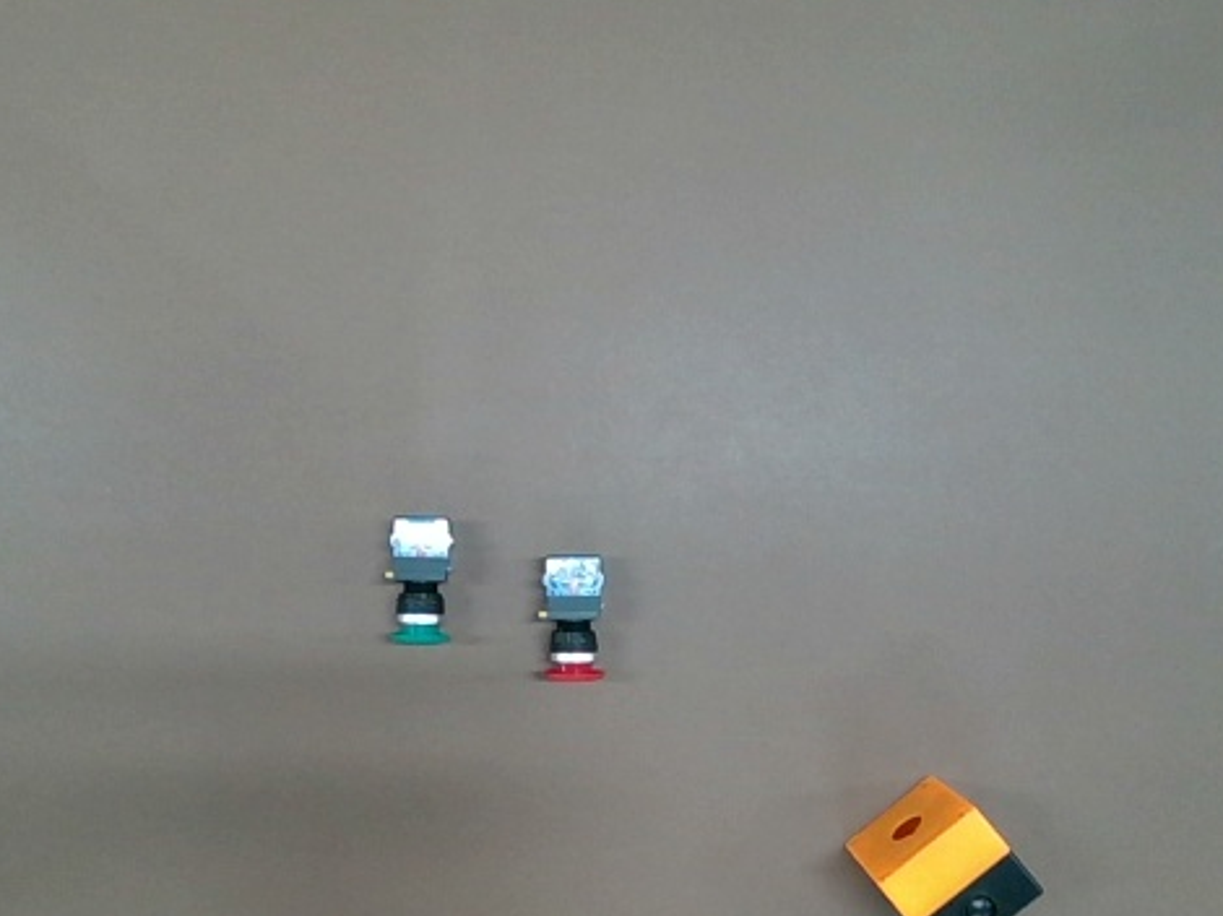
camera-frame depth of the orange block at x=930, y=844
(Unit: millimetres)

about 570 mm

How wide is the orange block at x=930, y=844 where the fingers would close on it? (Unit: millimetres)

about 71 mm

